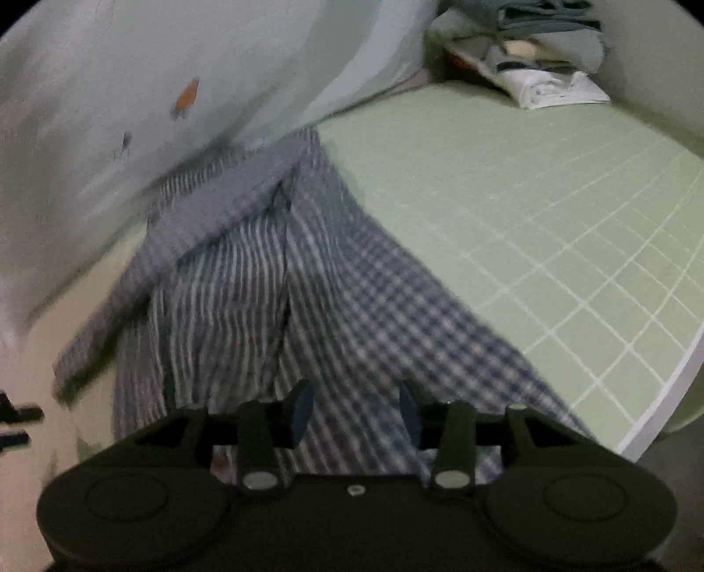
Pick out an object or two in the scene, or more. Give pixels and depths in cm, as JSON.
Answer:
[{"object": "plaid shirt", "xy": [334, 286], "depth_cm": 24.3}]

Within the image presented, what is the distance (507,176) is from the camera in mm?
301

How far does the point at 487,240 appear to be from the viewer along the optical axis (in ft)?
0.808

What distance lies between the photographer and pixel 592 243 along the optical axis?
8.41 inches

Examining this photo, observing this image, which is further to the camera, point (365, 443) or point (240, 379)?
point (240, 379)

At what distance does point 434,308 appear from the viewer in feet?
0.685

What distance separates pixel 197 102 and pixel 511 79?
0.517 meters

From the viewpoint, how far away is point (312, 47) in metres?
0.432

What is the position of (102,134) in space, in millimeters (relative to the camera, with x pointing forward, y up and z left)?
(348, 274, 412)

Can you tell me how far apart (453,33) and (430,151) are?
345 millimetres

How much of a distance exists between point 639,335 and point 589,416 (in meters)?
0.072

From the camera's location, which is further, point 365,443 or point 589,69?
point 589,69

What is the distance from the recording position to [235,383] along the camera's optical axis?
213mm

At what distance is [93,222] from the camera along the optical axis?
443mm

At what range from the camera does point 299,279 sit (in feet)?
0.830

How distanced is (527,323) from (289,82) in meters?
0.542

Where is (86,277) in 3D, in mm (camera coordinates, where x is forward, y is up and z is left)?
(510, 59, 576)

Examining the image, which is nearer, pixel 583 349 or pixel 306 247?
pixel 583 349
